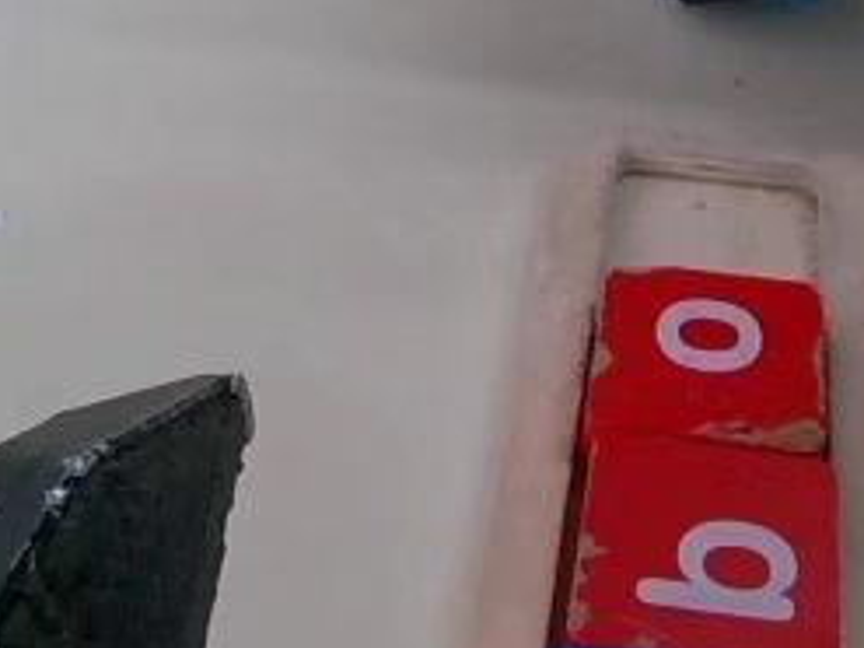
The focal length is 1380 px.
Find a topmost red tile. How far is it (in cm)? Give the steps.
Location: (708, 355)
Edges: (597, 347), (824, 367)
Apparent size = sqrt((824 - 597)**2 + (367 - 347)**2) = 228 px
Physical size ~ 3.0 cm
Distance from the camera = focal length * physical size / apparent size = 1380 * 3.0 / 228 = 18.2 cm
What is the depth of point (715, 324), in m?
0.19
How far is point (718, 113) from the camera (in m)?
0.24
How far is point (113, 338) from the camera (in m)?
0.20
